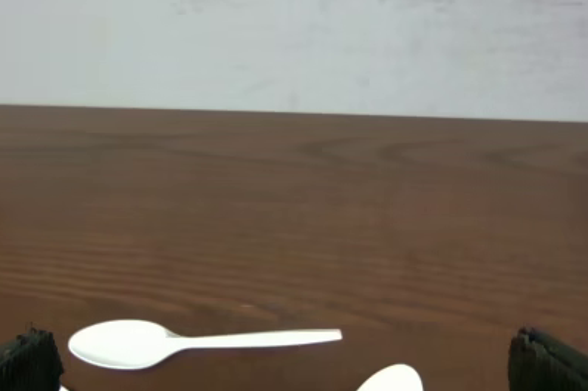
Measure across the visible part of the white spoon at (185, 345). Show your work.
Actual size ≈ 13.5 cm
Endpoints: (68, 345), (287, 345)
Size in pixels = 287 - 68 = 219 px
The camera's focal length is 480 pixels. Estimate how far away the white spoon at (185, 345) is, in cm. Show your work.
Distance = focal length × actual size / size in pixels = 480 × 13.5 / 219 = 29.6 cm
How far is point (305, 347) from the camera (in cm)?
30.2
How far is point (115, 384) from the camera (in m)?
0.281
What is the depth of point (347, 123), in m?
0.592
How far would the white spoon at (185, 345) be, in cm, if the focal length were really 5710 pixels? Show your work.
Distance = focal length × actual size / size in pixels = 5710 × 13.5 / 219 = 352.0 cm
